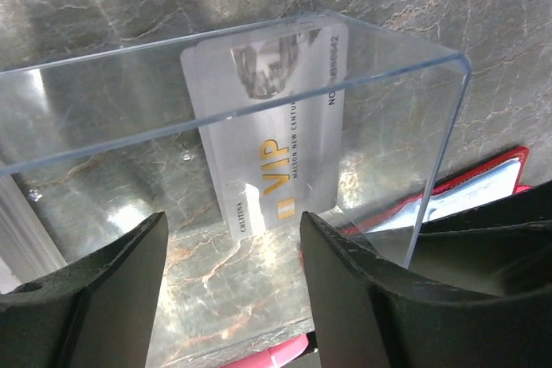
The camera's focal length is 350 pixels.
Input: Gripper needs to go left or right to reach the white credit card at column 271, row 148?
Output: Right.
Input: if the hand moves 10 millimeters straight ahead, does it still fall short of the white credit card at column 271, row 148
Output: Yes.
